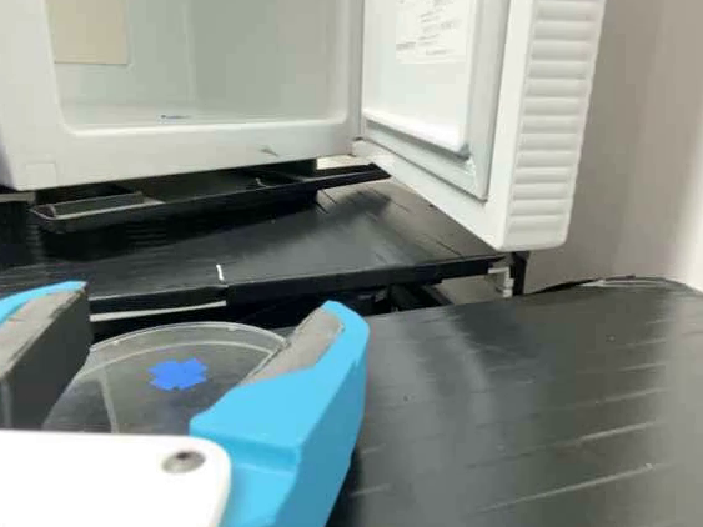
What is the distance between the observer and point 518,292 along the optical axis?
0.39m

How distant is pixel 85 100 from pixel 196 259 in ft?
1.29

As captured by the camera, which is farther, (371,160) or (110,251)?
(371,160)

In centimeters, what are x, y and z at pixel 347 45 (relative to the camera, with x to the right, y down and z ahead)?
(-0.4, -21.1, 52.8)

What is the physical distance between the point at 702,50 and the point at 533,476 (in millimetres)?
266

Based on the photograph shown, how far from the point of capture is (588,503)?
6.03 inches

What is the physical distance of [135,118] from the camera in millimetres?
475

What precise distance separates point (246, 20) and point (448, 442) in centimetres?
57.7

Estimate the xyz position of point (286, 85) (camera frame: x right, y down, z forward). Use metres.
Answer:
(-0.070, -0.194, 0.595)

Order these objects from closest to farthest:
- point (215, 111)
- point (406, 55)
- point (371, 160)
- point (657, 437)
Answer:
1. point (657, 437)
2. point (406, 55)
3. point (371, 160)
4. point (215, 111)

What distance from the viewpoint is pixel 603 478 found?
0.16m

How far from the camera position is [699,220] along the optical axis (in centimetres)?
30.7

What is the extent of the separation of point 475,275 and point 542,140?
13.6cm

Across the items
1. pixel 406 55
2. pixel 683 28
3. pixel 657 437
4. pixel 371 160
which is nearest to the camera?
pixel 657 437

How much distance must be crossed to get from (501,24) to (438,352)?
0.15 meters

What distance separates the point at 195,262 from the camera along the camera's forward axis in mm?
348

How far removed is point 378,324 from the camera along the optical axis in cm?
25.2

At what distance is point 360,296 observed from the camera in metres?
0.35

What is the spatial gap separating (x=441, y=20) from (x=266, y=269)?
186 millimetres

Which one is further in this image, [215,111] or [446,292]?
[215,111]

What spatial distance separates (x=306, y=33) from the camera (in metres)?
0.56

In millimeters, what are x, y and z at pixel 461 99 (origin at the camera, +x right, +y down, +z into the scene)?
(61, -91, 300)

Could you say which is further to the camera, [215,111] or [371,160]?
[215,111]
